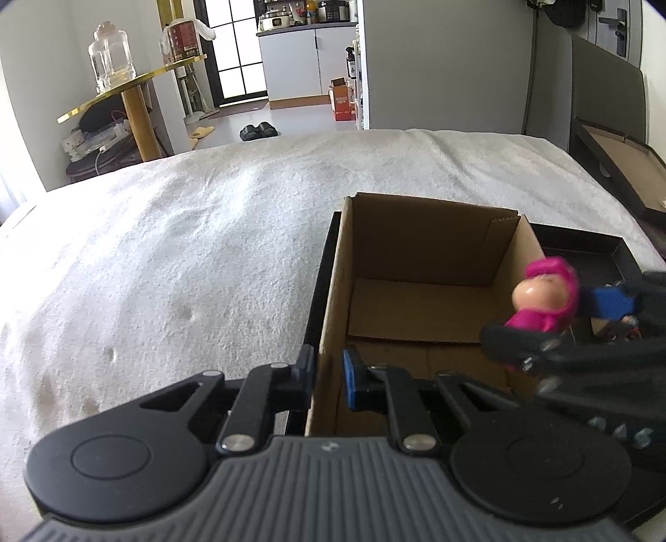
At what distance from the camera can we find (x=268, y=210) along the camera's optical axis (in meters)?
0.415

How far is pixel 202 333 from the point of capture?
0.854ft

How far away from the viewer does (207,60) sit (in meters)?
2.306

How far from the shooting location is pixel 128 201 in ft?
1.644

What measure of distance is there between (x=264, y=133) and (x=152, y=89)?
789 millimetres

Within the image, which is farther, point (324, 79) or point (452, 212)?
point (324, 79)

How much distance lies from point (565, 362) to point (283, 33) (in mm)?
2647

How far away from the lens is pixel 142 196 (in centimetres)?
50.8

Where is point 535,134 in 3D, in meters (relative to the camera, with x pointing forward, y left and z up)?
(1.209, -1.083, 0.738)

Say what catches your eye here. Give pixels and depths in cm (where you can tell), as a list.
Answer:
- open cardboard box (429, 267): 25.2 cm
- dark framed board (620, 167)
- white bedcover (167, 259): 35.0 cm

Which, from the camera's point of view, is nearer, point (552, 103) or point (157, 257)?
point (157, 257)

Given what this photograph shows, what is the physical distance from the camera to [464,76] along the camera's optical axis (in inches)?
44.93

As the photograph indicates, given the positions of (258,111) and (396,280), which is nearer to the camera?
(396,280)

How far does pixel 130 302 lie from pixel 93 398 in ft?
0.392

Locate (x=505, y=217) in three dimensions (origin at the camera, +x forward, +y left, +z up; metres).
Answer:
(0.201, -0.135, 0.044)

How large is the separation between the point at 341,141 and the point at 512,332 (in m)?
0.552

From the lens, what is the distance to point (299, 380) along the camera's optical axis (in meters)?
0.097

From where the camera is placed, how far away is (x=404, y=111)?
1.312m
